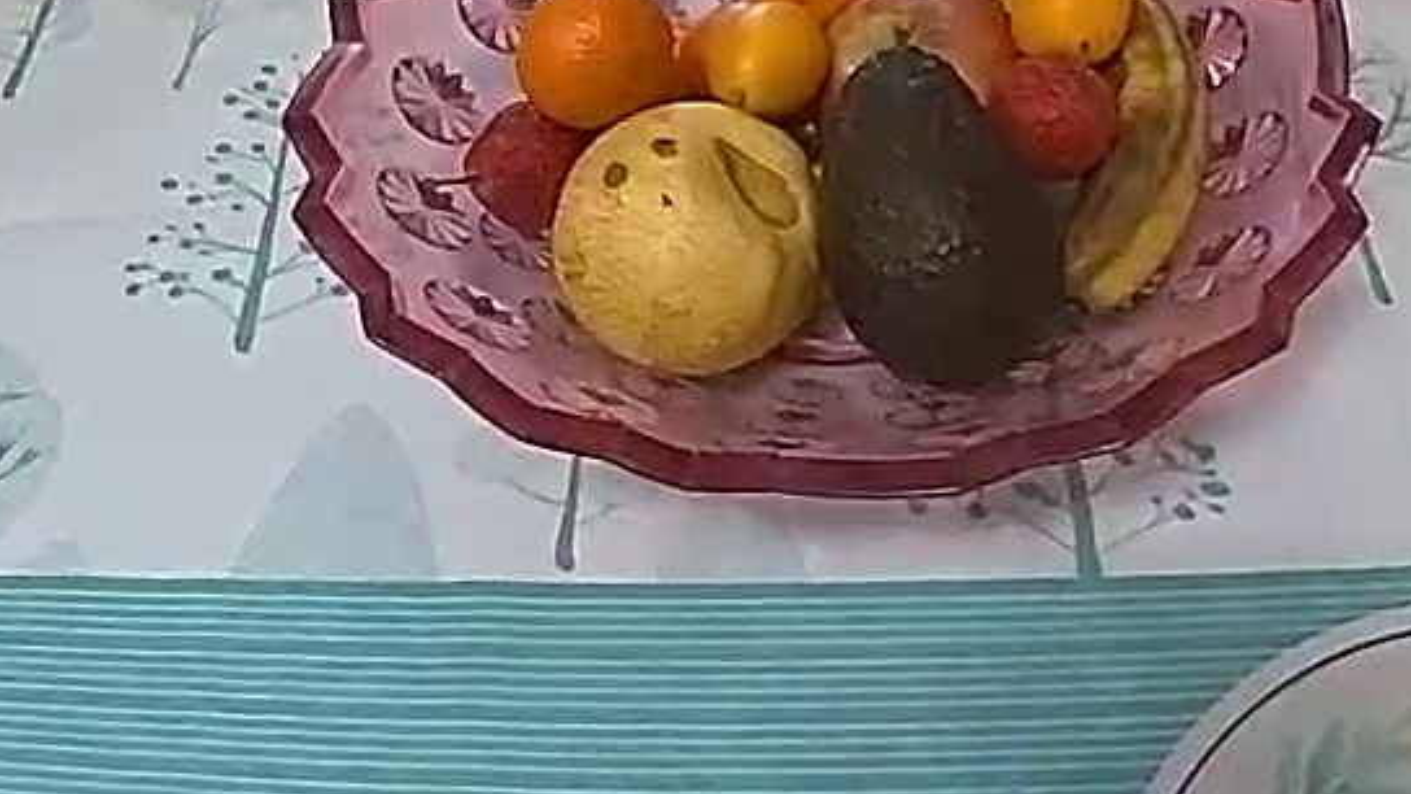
To pan the camera from the yellow pear-like fruit located at (683, 242) toward the dark avocado, which way should it not turn, right or left?
1: left 2: right
Answer: 1
After the banana and the yellow pear-like fruit located at (683, 242) trade places, the yellow pear-like fruit located at (683, 242) ends up on which side of where it started in the image, left or right?
1: left 2: right
Answer: 2
